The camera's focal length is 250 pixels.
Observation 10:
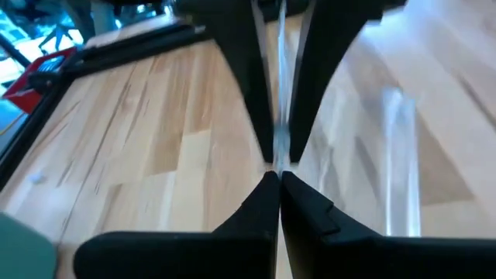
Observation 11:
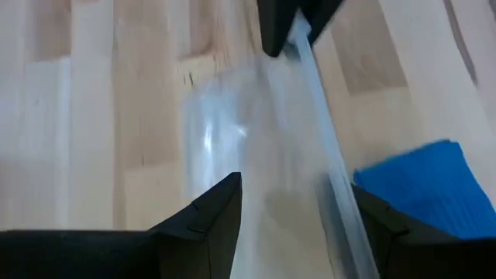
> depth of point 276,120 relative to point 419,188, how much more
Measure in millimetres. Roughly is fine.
By about 64mm.
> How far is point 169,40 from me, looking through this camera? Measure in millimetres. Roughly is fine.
Roughly 211mm.
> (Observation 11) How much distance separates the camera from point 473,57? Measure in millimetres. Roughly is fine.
Its depth is about 185mm.
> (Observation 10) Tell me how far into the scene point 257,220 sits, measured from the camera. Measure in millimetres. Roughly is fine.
That's 64mm.
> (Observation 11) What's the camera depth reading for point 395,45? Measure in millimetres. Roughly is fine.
The camera is 193mm from point 395,45.
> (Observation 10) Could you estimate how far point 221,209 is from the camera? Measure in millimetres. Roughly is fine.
243mm, roughly.
